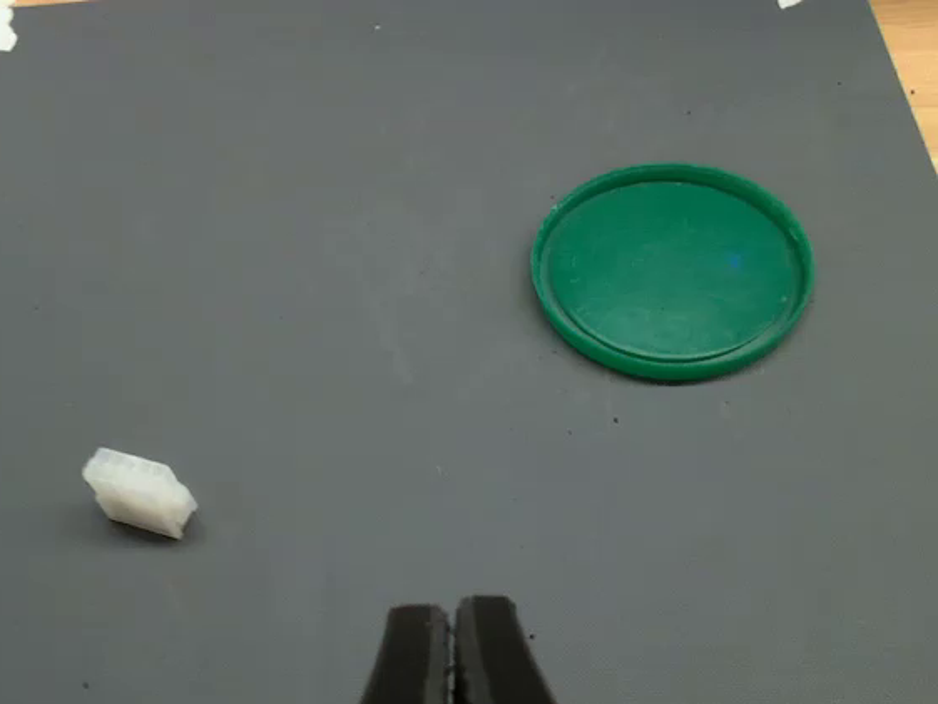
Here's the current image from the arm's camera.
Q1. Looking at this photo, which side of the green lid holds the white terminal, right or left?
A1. Left.

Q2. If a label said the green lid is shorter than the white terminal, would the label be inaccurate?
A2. Yes.

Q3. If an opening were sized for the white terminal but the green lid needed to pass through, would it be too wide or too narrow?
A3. Too narrow.

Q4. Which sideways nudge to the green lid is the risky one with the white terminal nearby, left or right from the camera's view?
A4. Left.

